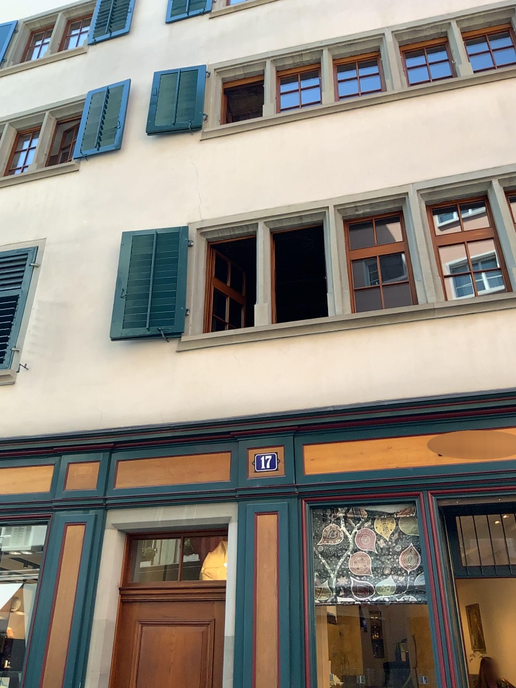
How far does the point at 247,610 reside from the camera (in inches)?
171

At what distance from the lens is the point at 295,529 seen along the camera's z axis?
455 cm

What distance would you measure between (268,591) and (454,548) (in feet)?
4.63

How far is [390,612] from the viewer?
4242mm

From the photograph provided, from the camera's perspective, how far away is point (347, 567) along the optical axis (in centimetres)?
443

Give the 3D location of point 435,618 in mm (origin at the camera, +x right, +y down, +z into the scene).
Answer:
(1224, 1915, 3990)

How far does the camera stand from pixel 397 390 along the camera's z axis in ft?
15.9

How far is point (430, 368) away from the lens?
480cm

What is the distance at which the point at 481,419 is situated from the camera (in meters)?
4.45

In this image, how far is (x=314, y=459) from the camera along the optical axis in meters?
4.73

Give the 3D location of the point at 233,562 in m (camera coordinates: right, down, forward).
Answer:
(-0.20, 1.75, 4.57)

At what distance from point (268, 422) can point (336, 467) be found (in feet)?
2.22

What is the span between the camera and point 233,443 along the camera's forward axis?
194 inches

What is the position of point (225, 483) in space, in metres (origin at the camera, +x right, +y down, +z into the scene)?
(-0.28, 1.19, 4.85)
